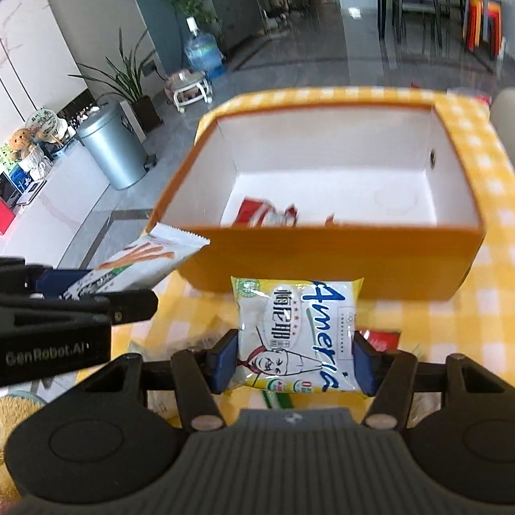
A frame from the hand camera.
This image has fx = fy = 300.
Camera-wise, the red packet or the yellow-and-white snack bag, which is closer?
The yellow-and-white snack bag
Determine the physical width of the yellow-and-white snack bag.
2.0 in
